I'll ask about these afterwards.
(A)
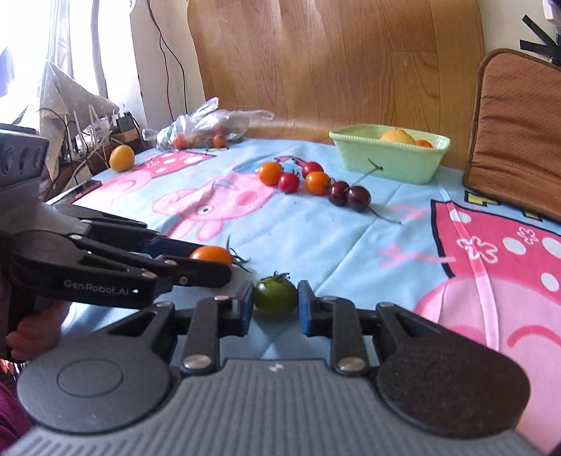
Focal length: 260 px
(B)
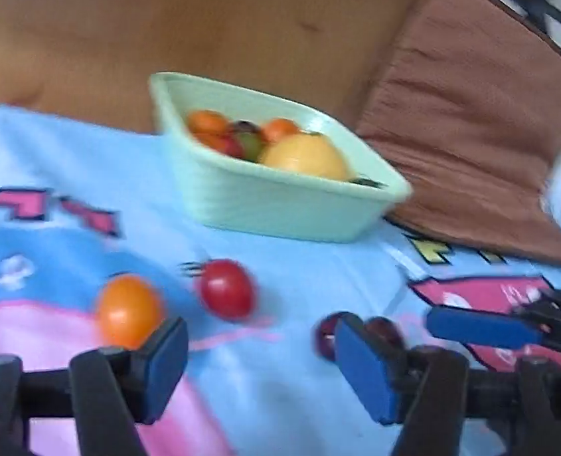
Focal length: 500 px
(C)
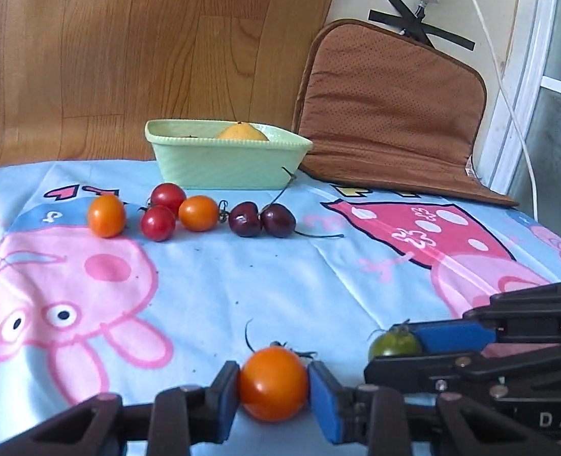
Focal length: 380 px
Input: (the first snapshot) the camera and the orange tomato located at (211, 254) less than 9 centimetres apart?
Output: no
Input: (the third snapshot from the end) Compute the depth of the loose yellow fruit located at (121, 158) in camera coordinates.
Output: around 51.8 centimetres
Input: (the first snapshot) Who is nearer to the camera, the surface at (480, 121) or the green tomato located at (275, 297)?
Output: the green tomato located at (275, 297)
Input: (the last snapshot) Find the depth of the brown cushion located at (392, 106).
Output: around 57.7 centimetres
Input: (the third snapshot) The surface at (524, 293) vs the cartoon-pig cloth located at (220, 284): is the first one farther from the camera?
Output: no
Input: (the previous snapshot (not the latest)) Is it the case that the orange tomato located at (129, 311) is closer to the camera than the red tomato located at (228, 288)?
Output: yes
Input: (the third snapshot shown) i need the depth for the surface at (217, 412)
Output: around 10.0 centimetres
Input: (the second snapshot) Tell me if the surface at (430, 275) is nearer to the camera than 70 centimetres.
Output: yes
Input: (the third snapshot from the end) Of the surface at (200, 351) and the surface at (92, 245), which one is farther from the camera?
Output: the surface at (92, 245)
